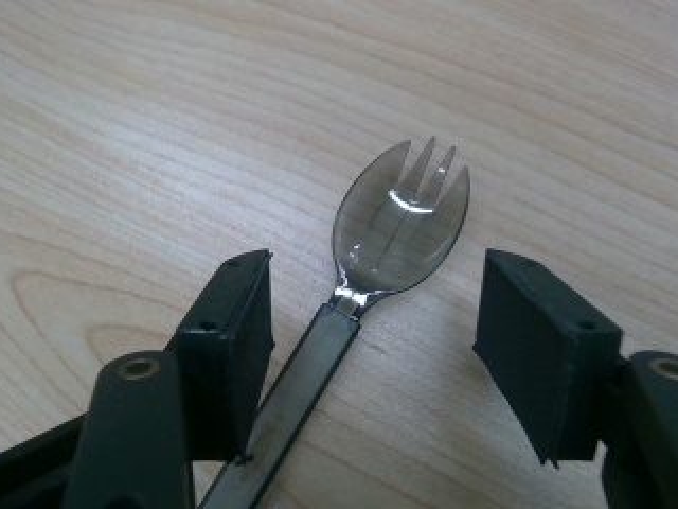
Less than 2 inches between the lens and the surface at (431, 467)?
nope
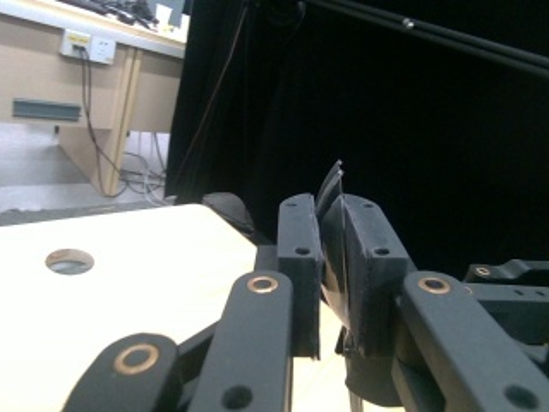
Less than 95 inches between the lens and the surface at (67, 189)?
yep
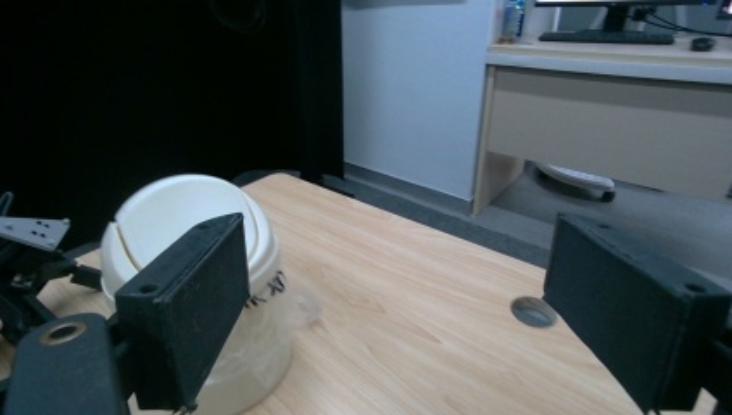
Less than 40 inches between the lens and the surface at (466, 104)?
nope
